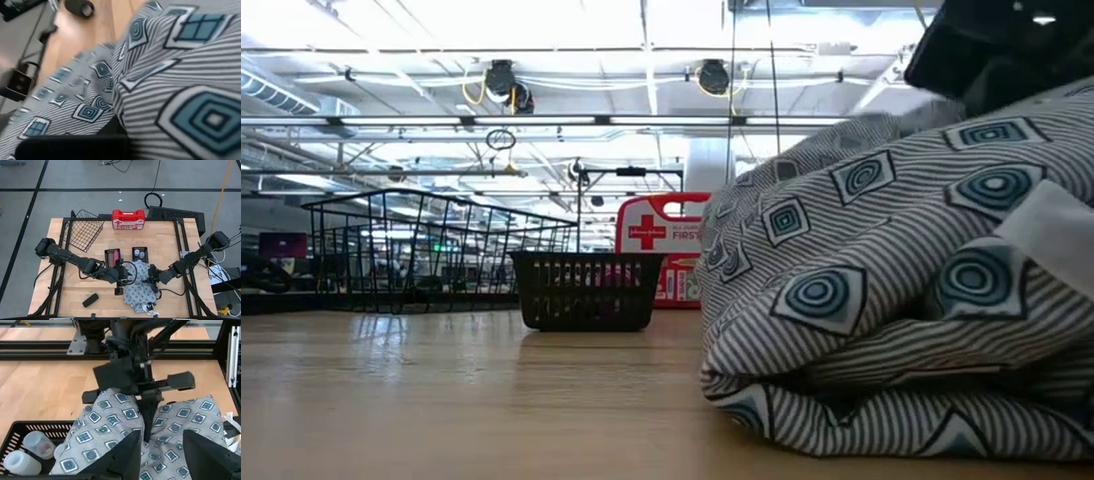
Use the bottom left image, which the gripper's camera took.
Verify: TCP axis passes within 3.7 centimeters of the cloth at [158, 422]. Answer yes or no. No
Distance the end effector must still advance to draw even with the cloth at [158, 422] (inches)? 7.1
